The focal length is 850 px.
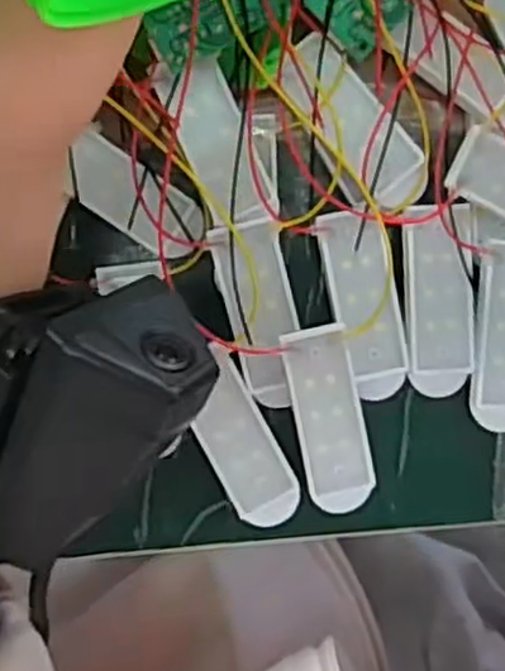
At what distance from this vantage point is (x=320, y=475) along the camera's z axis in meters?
0.265

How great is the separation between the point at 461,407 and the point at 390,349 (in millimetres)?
29

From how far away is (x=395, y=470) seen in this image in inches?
10.76

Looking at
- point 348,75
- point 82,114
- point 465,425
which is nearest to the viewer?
point 82,114

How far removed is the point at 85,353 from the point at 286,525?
122 millimetres

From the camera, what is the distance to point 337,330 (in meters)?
0.253

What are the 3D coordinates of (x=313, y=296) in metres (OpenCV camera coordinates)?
(0.019, -0.013, 0.267)

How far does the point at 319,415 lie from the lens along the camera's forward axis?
0.854 feet

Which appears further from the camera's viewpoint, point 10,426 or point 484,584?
point 484,584

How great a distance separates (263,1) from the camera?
8.87 inches

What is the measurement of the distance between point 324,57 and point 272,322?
0.080 metres

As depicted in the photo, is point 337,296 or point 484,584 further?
point 484,584

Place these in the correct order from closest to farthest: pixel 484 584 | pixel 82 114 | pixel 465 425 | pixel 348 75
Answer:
pixel 82 114 → pixel 348 75 → pixel 465 425 → pixel 484 584

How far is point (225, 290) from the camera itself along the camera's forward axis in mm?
251

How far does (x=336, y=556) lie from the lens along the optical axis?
400 millimetres

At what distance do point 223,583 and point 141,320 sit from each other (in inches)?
8.32

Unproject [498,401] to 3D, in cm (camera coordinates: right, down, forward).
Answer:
(7.4, 1.9, 26.5)

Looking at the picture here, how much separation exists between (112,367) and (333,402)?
10.6 cm

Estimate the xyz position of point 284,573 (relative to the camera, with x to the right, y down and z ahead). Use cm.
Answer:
(1.3, 9.8, 38.3)

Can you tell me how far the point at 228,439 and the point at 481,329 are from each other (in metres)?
0.083

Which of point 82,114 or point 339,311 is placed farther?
point 339,311

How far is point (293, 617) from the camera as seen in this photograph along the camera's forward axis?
1.200 ft

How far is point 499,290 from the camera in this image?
0.260 m
